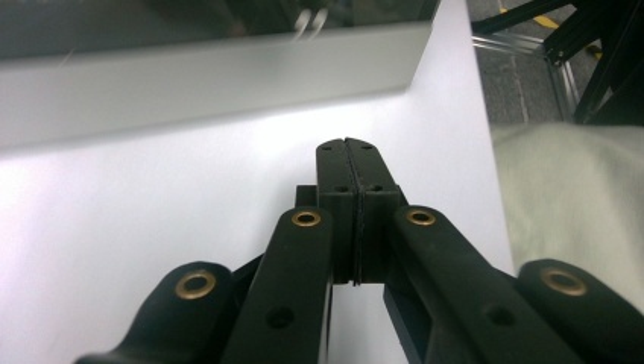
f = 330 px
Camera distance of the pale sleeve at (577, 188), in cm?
18 cm
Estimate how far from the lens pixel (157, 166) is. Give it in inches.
4 in
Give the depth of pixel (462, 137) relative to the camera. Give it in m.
0.14 m
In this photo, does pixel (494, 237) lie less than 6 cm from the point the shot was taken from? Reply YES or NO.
NO
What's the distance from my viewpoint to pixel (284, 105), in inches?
5 in
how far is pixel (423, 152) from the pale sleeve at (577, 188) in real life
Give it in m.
0.11 m
